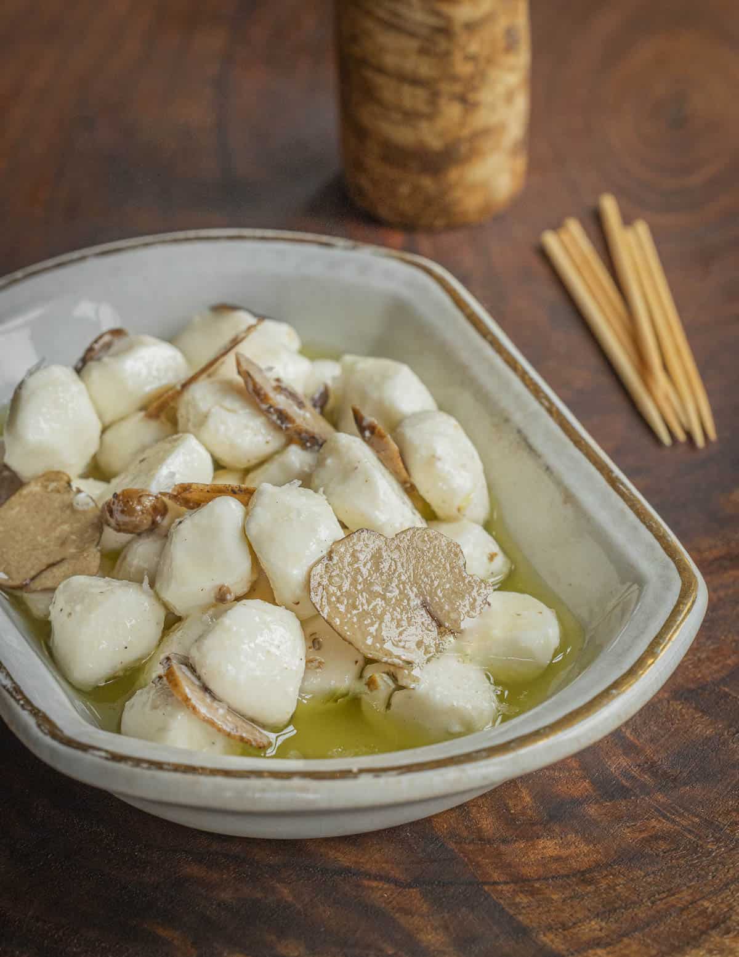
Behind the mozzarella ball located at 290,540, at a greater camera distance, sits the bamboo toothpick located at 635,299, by 105 mm.
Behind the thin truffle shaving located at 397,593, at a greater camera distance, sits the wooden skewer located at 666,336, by 93 mm.
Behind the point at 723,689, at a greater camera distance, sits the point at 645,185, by 128 mm.
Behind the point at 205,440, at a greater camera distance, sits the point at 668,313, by 73 mm.
